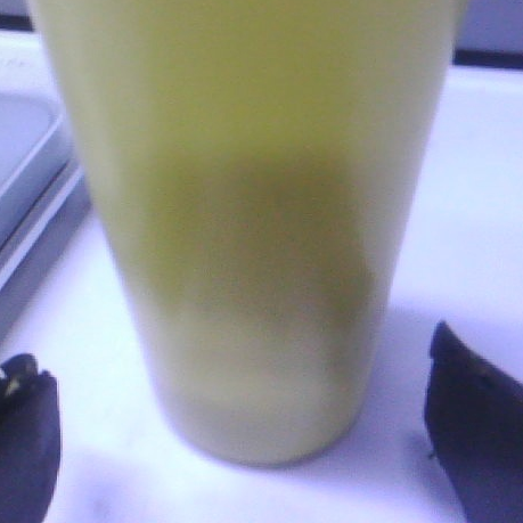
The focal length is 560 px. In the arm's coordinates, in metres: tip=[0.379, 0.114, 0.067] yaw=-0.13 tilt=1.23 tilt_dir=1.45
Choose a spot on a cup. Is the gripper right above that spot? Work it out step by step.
Cup: pixel (251, 113)
Where the gripper would land: (241, 390)
Offset right in the picture ≈ 0.003 m
Offset up in the picture ≈ -0.008 m (as if seen from straight overhead; perspective puts the point's pixel above the landing spot)
Picture right, in the arm's axes = (cos(yaw), sin(yaw)) = (cos(-0.13), sin(-0.13)) = (0.992, -0.130)
Picture up, in the arm's axes = (-sin(yaw), cos(yaw)) = (0.130, 0.992)
Move = offset right × picture right + offset up × picture up = 0.003 × (0.992, -0.130) + (-0.008) × (0.130, 0.992) = (0.002, -0.008) m
New position = tip + move = (0.379, 0.114) + (0.002, -0.008) = (0.381, 0.106) m
Distance to move = √(0.002² + (-0.008)²) = 0.008 m
Lined up (within 0.02 m)? 0.008 < 0.02, so yes
